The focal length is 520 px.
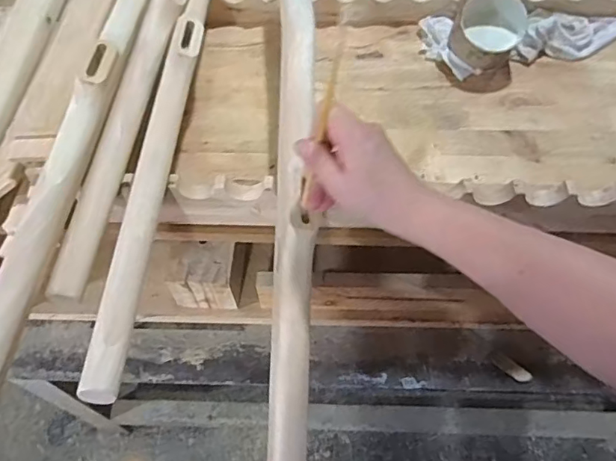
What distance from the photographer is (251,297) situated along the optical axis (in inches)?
28.42

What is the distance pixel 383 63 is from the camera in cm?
69.6

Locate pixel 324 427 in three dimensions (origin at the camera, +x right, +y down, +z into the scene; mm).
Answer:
(36, 467, 1235)

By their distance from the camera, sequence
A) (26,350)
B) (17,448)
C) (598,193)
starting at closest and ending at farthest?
(598,193) → (26,350) → (17,448)

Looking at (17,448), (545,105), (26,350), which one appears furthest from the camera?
(17,448)

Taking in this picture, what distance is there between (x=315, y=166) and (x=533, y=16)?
0.481m

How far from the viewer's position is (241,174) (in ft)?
1.988

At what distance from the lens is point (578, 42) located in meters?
0.686

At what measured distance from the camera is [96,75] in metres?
0.541

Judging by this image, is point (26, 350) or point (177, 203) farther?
point (26, 350)

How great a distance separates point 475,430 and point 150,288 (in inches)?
34.96

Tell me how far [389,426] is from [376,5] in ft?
3.070

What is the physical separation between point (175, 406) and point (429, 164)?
3.059ft

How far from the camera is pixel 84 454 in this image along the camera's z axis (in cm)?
133.0

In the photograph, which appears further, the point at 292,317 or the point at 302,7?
the point at 302,7

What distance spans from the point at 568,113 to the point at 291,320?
16.83 inches

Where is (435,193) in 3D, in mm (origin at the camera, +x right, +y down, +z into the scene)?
(96, -27, 401)

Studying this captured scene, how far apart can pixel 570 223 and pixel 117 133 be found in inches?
19.07

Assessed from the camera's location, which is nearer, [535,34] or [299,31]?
[299,31]

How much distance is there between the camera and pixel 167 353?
2.297 feet

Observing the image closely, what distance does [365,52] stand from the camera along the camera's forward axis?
0.712 meters

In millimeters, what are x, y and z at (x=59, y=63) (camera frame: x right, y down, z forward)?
(-288, -193, 600)

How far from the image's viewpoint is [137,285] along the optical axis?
0.467 m
